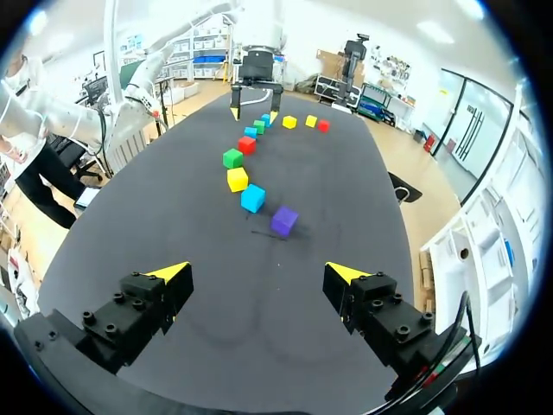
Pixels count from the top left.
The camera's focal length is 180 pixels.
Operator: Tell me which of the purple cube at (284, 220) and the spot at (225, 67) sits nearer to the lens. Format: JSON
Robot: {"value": "purple cube at (284, 220)"}
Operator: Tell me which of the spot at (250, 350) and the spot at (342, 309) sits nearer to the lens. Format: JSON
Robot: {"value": "spot at (342, 309)"}
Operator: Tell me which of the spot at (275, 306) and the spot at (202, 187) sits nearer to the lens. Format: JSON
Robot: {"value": "spot at (275, 306)"}
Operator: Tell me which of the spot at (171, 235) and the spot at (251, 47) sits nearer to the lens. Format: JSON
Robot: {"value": "spot at (171, 235)"}
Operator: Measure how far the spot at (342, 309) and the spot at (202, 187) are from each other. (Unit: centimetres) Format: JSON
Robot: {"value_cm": 31.7}
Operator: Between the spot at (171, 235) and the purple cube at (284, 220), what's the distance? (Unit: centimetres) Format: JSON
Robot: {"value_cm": 18.0}
